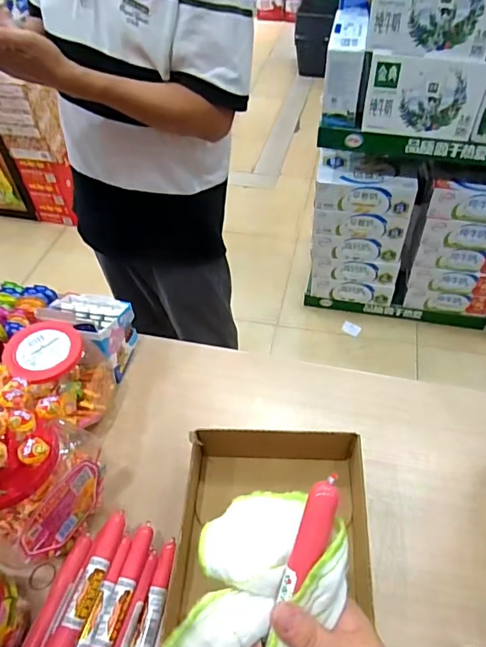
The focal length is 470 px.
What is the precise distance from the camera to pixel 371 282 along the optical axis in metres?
1.94

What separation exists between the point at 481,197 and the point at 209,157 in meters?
1.05

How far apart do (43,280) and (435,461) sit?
6.472ft

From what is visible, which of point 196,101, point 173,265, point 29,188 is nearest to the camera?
point 196,101

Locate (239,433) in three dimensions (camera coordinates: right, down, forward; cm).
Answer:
(-0.4, 15.5, 64.9)

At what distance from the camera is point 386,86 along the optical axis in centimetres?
141.3

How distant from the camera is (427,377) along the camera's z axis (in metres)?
2.08

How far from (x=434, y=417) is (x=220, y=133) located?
64.4 centimetres

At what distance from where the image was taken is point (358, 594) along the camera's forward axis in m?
0.55

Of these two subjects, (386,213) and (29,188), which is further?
(29,188)

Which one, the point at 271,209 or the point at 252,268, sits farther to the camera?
the point at 271,209

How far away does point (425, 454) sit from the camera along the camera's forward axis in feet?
2.24

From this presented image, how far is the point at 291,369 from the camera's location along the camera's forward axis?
82.8 centimetres

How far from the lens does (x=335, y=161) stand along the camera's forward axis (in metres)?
1.73

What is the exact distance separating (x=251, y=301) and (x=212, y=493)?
1.50 metres

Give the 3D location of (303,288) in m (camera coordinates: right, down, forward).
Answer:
(0.285, -0.161, 2.174)

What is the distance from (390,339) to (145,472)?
1.47m

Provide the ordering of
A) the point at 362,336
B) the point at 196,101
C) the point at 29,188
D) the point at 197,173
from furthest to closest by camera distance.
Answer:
the point at 29,188
the point at 362,336
the point at 197,173
the point at 196,101

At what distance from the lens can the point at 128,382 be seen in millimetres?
817

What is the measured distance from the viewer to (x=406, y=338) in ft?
6.40

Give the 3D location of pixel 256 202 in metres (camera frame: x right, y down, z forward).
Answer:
(0.084, -0.664, 2.650)

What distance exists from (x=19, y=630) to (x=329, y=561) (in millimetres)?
457

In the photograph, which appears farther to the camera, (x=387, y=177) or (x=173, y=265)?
(x=387, y=177)
